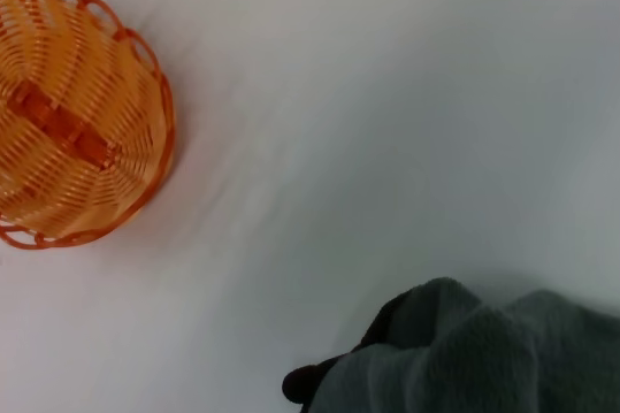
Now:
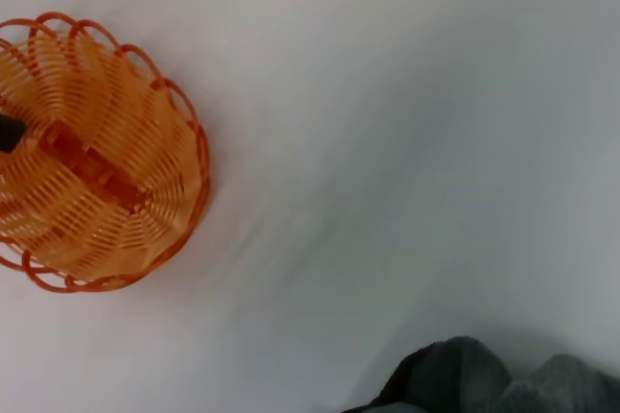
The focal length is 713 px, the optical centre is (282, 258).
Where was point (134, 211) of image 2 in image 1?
[104, 167]
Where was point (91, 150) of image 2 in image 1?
[59, 107]
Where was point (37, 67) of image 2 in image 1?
[2, 26]
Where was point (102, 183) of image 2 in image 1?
[72, 140]
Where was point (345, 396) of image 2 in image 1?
[327, 345]
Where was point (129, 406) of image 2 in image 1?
[112, 367]
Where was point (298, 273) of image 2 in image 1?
[274, 224]
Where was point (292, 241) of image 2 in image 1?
[266, 192]
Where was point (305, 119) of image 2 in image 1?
[273, 66]
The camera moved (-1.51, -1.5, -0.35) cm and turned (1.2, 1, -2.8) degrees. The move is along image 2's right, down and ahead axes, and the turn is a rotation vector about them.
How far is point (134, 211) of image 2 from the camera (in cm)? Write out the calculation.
In image 1: (104, 167)
Lens distortion: small
Without the rotation = (104, 167) rotated by (-1.2, -1, 2.8) degrees = (96, 173)
Parallax in x = 96 - 134 = -38 px
Pixels from centre = 96 - 282 = -186 px
Depth = (focal length · move right - pixels from centre · move ahead) / parallax = (713 · (-1.51) - (-186) · (-0.35)) / (-38) = (-1076.63 - 65.1) / (-38) = -1141.73 / (-38) = 30.0 cm
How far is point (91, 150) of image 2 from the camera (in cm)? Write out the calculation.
In image 1: (59, 107)
Lens distortion: small
Without the rotation = (59, 107) rotated by (-1.2, -1, 2.8) degrees = (54, 111)
Parallax in y = 111 - 150 = -39 px
Pixels from centre = 111 - 258 = -147 px
Depth = (focal length · move down - pixels from centre · move ahead) / parallax = (713 · (-1.5) - (-147) · (-0.35)) / (-39) = (-1069.5 - 51.45) / (-39) = -1120.95 / (-39) = 28.7 cm
